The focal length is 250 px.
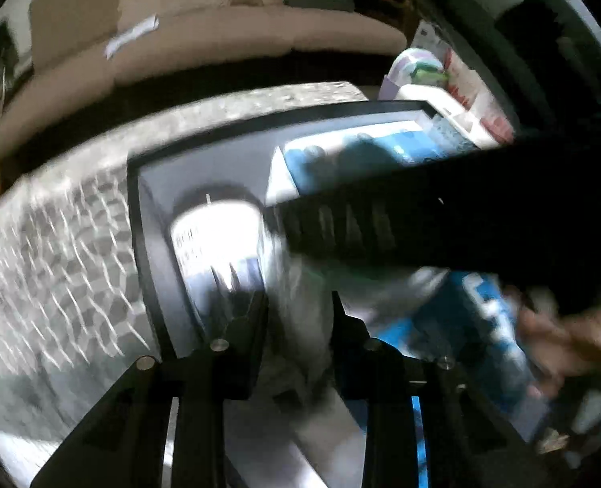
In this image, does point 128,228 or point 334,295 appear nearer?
point 334,295

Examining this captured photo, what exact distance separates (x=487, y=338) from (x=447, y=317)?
0.055 metres

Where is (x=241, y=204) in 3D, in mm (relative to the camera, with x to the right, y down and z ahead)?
(-41, -27, 166)

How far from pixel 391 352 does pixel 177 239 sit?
14.6 centimetres

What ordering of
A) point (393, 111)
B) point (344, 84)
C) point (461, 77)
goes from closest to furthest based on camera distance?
point (393, 111), point (461, 77), point (344, 84)

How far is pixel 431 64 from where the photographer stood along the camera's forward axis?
0.285 m

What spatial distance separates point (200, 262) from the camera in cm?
14.6

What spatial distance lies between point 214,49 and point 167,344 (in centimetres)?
82.5

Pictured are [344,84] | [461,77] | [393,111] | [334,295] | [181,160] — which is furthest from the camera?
[344,84]

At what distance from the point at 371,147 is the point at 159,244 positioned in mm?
177

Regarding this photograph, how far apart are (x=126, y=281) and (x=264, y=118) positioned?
0.194 m

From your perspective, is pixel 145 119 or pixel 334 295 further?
pixel 145 119

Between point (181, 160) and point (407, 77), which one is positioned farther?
point (407, 77)

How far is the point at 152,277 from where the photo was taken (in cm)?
10.3

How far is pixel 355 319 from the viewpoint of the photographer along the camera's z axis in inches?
4.03

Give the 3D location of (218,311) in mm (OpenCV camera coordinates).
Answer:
(-49, 42, 141)

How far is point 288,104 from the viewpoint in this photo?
342 millimetres

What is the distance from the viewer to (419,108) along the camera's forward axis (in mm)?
212

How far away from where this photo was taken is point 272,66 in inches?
28.33

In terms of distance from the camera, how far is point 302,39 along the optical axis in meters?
0.655

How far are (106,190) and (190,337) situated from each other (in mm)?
237

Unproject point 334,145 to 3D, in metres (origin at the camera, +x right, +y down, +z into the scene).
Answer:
(0.027, -0.077, 0.182)

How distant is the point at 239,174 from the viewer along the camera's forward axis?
0.575ft
